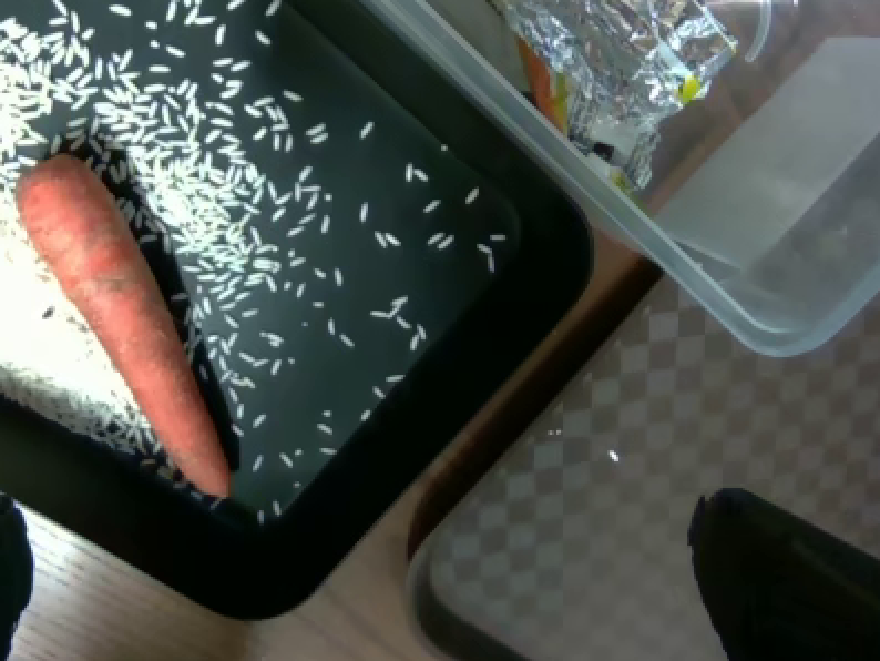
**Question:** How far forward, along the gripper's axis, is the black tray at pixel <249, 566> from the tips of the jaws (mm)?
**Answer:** 133 mm.

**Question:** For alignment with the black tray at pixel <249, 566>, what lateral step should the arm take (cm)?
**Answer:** Left: 4.1 cm.

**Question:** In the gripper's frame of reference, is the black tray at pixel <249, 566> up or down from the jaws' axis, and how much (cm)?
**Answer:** Down: 15.5 cm.

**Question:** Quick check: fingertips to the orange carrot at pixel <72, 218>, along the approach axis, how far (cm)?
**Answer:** 13.3 cm.

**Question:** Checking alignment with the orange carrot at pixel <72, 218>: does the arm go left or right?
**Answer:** Left.

